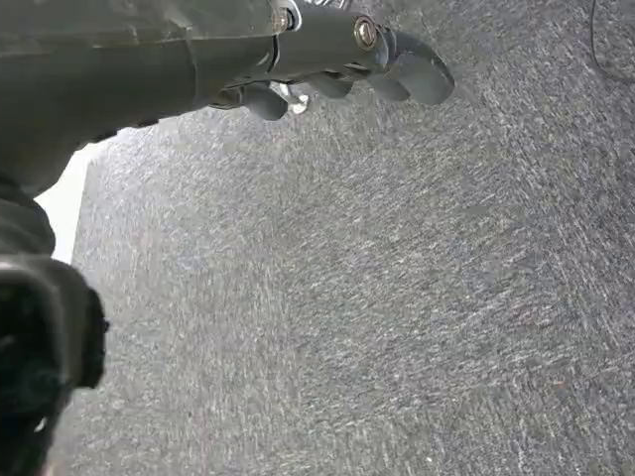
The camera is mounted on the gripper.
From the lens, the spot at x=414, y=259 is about 713 millimetres away.
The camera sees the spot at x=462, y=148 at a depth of 707 millimetres.
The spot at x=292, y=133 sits 1044 millimetres from the camera.
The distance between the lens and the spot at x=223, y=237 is 1129 millimetres.
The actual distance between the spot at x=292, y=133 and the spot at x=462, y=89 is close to 441 millimetres.
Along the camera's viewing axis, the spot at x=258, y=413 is 887 millimetres out.
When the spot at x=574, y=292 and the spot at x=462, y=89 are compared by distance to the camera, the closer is the spot at x=574, y=292.
